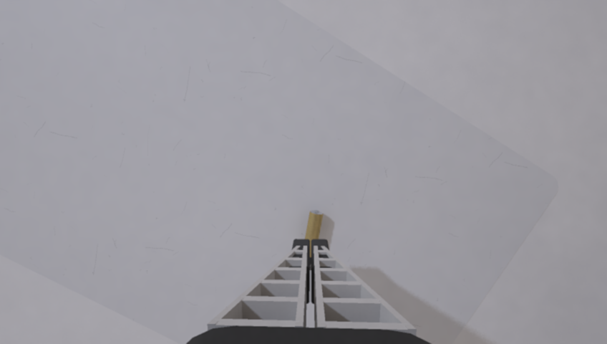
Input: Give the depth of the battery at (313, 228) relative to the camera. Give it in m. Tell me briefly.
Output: Around 0.165 meters.
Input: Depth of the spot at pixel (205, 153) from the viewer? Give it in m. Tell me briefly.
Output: It's roughly 0.168 meters from the lens.
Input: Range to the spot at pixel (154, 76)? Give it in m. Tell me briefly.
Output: 0.162 meters or so.
